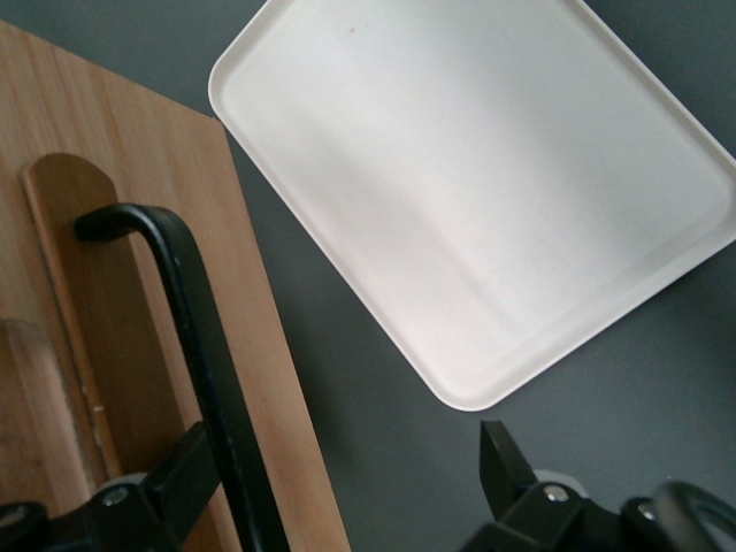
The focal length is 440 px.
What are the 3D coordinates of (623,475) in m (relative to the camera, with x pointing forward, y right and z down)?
(0.342, 0.195, 0.155)

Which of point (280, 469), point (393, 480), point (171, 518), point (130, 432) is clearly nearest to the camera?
point (171, 518)

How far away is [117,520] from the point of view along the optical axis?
0.087 metres

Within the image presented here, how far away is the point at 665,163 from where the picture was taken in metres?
0.316

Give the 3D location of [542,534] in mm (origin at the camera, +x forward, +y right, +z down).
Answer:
(79, 30, 46)

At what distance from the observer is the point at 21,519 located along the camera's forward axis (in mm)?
89

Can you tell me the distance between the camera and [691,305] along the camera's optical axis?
319 mm

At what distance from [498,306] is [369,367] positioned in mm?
124

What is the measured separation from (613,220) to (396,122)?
7.34 inches

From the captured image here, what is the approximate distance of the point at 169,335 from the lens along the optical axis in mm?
165

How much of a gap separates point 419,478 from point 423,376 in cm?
9.6

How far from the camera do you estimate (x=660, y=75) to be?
0.314 meters

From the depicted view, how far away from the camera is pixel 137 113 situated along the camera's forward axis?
0.641 ft

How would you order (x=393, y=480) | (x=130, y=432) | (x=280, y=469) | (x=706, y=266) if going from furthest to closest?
(x=393, y=480)
(x=706, y=266)
(x=280, y=469)
(x=130, y=432)

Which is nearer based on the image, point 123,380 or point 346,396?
point 123,380

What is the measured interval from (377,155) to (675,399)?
29.9cm

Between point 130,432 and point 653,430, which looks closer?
point 130,432

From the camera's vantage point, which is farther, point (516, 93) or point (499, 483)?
point (516, 93)

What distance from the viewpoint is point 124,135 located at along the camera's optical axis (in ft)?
0.602

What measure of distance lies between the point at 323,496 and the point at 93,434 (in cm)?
12.6

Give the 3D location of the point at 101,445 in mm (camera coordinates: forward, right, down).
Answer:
(123, -76, 47)

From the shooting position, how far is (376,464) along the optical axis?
399mm

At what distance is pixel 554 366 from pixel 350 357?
171 mm
